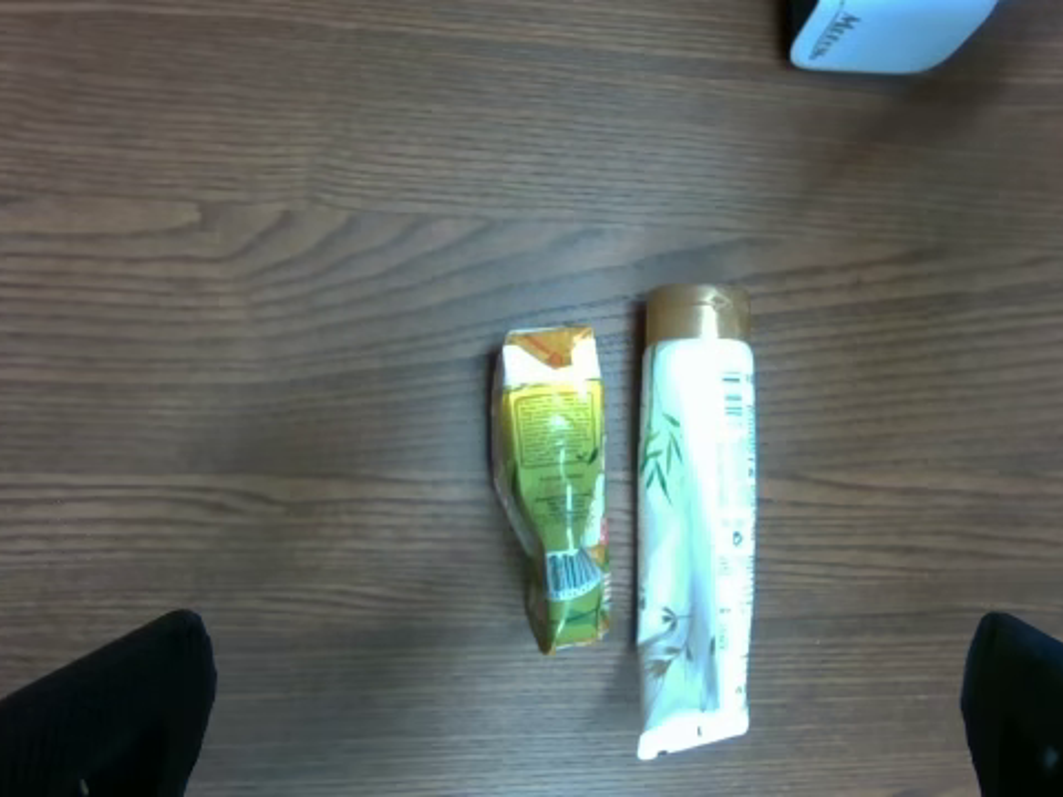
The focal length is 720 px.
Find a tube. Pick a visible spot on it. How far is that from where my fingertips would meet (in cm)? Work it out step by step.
Where the fingertips would meet: pixel (574, 655), depth ≈ 9.5 cm
Tube: pixel (698, 366), depth ≈ 30.9 cm
Forward = object depth - fingertip depth = 30.9 - 9.5 = 21.4 cm
Right of the fingertips ≈ 5.1 cm
Down from the fingertips ≈ -4.9 cm
Distance = √(forward² + right² + down²) = √(21.4² + 5.1² + (-4.9)²) = 22.5 cm
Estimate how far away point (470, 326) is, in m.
0.342
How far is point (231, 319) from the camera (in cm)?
32.4
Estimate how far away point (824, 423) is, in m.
0.370
